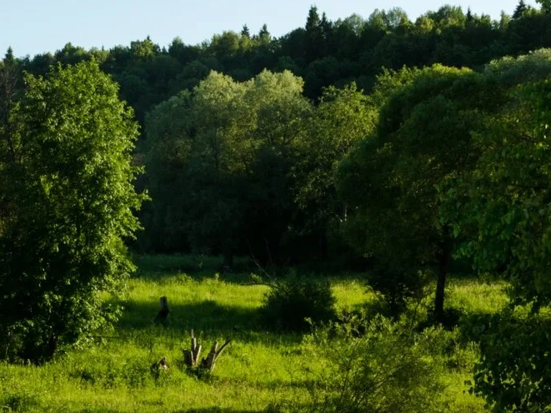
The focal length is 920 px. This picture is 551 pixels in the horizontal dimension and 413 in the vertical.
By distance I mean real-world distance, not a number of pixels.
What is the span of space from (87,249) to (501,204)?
12952 mm

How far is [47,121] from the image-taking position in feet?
75.6

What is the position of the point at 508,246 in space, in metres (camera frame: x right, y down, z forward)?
(3.22, 0.59, 13.32)

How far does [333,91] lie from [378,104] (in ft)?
34.2

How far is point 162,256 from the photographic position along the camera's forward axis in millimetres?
55627

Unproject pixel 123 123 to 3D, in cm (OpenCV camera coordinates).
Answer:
(-416, -224, 2510)

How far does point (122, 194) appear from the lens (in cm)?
2438

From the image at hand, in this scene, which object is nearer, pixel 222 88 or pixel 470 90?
pixel 470 90

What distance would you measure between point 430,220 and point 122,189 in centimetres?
1257

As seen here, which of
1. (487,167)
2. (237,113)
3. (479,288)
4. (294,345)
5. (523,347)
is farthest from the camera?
(237,113)

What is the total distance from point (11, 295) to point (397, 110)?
19018 millimetres

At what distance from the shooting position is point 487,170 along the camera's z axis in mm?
17355

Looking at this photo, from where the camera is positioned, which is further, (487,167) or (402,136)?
(402,136)

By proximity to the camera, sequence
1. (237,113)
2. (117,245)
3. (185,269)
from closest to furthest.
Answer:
(117,245) < (185,269) < (237,113)

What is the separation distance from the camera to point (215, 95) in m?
61.0

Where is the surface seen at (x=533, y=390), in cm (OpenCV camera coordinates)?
(358, 258, 1308)

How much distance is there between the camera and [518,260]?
12.9 m

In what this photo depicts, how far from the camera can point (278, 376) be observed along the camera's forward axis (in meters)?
26.3

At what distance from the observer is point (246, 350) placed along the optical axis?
2919 centimetres

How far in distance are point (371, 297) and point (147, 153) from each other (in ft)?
87.8

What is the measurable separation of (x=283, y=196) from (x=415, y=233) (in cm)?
2179

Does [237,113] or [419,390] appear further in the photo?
[237,113]

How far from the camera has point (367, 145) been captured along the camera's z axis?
36909 millimetres
